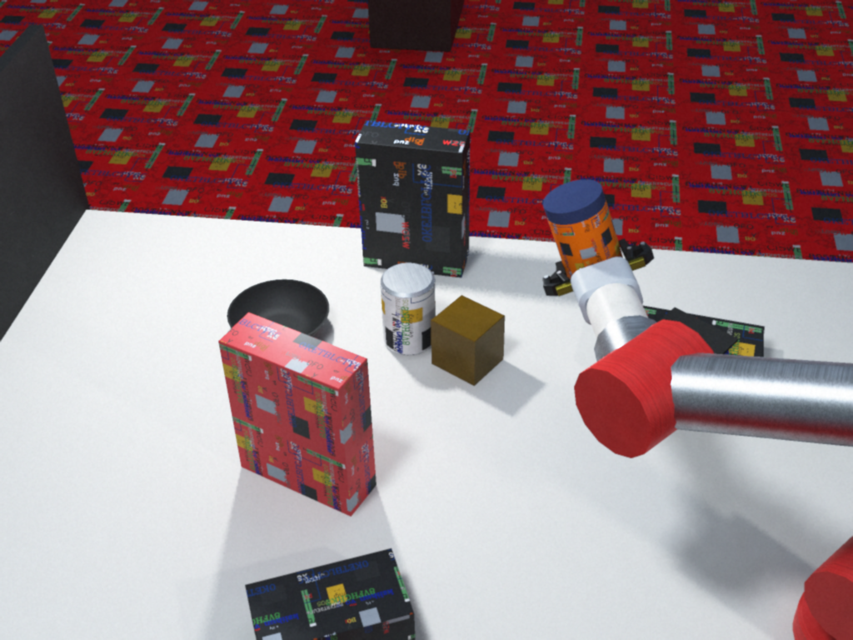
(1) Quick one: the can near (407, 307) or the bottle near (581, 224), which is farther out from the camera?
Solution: can
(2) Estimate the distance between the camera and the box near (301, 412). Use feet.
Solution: 4.1
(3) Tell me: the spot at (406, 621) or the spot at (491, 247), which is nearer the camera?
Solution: spot at (406, 621)
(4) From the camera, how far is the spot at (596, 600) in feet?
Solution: 4.1
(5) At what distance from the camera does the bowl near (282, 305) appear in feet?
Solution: 5.3
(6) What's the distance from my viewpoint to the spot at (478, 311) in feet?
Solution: 4.9
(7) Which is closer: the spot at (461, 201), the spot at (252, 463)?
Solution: spot at (252, 463)
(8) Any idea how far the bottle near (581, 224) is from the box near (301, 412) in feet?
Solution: 1.2
